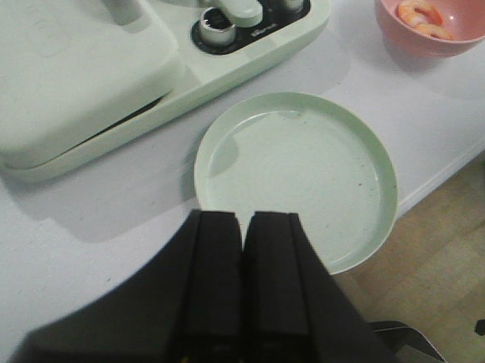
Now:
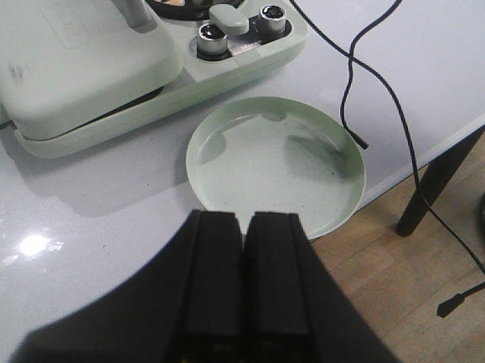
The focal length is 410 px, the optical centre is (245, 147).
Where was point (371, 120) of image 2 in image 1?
[401, 113]
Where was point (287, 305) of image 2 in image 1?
on the gripper
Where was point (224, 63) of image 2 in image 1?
[234, 58]
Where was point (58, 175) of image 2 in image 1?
[49, 196]
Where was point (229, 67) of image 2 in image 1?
[240, 62]
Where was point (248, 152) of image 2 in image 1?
[263, 160]
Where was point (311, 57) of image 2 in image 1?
[331, 32]
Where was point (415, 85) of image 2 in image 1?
[451, 66]
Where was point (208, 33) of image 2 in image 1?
[213, 20]
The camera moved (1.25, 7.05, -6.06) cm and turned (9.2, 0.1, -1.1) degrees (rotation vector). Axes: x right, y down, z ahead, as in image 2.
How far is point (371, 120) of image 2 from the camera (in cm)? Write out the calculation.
Same point in image 1: (401, 113)
Lens distortion: small
With the camera's turn undone = (401, 113) rotated by (-9.2, -0.1, 1.1) degrees = (400, 182)
Shift in y = 182 - 120 = 62 px
Pixels from centre = 182 - 147 = 35 px
Depth = (focal length · move down - pixels from centre · move ahead) / shift = (410 · 7.05 - 35 · (-6.06)) / 62 = (2890.5 - (-212.1)) / 62 = 3102.6 / 62 = 50.0 cm
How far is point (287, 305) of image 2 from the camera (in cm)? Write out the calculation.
Same point in image 1: it moves with the camera, so can't triangulate
Estimated depth ≈ 7.6 cm
